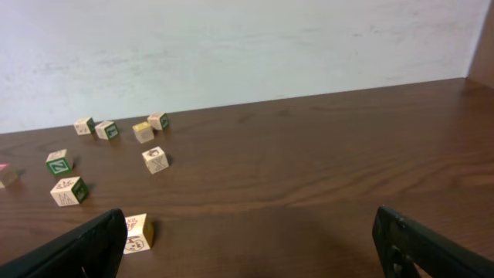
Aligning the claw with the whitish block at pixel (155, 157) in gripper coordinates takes 6 in left and 5 in down.
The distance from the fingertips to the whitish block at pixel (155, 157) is 13 in.
